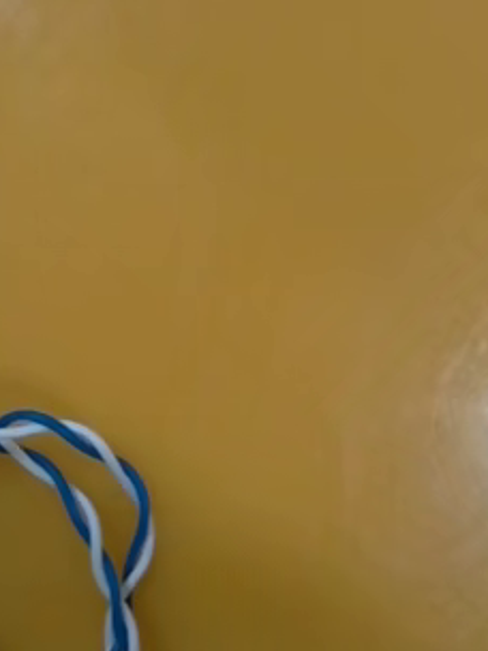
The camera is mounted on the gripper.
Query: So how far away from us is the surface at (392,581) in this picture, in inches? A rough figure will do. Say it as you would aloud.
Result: four inches
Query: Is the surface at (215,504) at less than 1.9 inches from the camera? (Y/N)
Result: N
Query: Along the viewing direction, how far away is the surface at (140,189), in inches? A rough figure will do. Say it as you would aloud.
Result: four inches
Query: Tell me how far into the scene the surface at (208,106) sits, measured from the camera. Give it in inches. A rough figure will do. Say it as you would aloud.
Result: four inches
